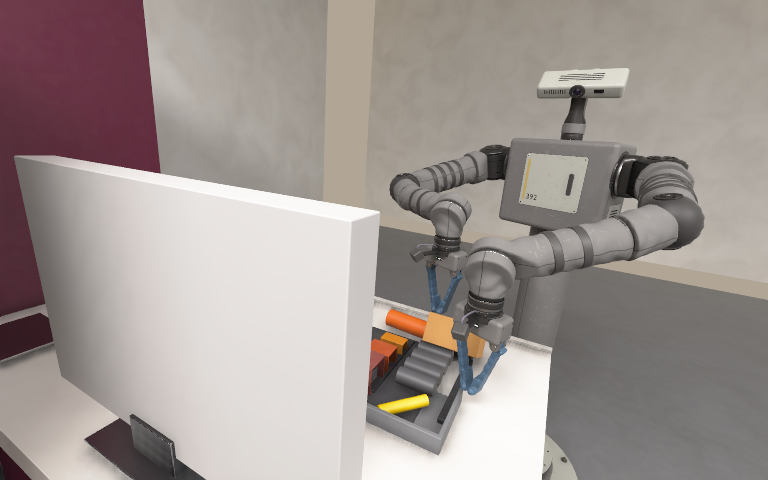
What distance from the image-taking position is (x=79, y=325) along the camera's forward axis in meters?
0.541

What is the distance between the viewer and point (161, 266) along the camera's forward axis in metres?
0.400

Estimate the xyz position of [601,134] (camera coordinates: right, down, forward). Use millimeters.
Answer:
(2788, -1352, 4430)

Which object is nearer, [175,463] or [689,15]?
[175,463]

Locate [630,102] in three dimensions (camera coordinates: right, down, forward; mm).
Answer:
(3016, -1682, 4229)

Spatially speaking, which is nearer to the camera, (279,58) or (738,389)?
(738,389)

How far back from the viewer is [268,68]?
3.352 meters

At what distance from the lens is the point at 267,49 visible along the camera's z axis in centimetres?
330.0

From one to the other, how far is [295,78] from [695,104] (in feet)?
14.865

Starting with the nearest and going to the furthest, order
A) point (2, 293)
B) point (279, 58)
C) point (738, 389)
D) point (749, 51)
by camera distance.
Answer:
point (2, 293) → point (738, 389) → point (279, 58) → point (749, 51)

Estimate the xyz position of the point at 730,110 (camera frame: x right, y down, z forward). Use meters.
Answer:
(3.855, -1.441, 3.846)

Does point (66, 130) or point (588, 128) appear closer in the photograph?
point (66, 130)

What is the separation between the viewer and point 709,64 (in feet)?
12.613

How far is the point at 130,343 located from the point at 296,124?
3.701 m

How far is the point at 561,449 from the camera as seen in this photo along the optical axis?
148.5 cm

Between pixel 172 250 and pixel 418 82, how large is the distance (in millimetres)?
5592

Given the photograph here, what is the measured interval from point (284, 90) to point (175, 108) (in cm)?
122.5

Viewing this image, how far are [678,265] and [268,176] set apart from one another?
16.633ft

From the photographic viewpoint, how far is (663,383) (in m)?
2.053

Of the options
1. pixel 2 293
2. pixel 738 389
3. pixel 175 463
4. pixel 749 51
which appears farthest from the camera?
pixel 749 51

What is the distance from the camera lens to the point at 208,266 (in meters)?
0.360

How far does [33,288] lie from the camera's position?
0.932 m

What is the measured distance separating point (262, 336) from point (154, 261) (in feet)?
0.573
